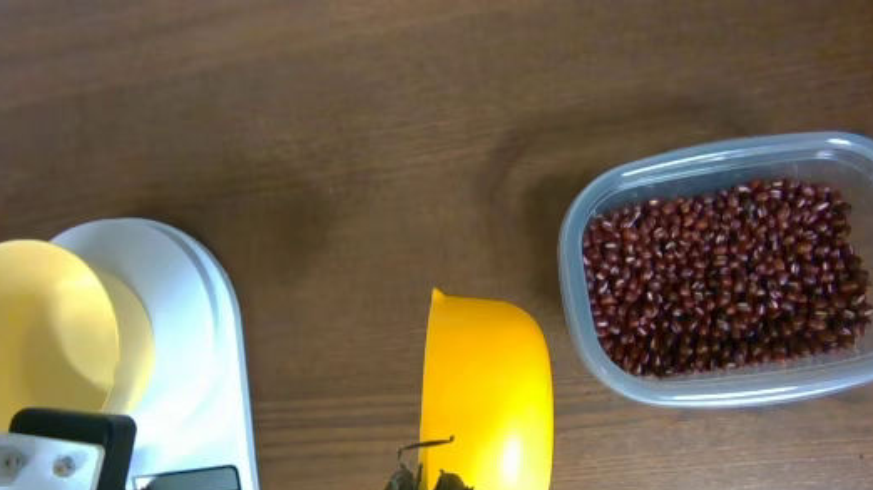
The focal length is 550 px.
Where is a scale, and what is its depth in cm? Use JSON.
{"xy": [193, 457], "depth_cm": 32.4}
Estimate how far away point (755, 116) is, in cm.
32.9
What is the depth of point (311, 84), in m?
0.372
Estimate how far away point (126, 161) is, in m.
0.382
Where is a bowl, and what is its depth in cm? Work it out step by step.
Location: (843, 159)
Opposite edges: (726, 140), (774, 402)
Apparent size = √((774 − 726)² + (402 − 140)²) = 266 px
True size ≈ 12.3 cm
Distance from the camera = focal length × true size / apparent size = 550 × 12.3 / 266 = 25.4 cm
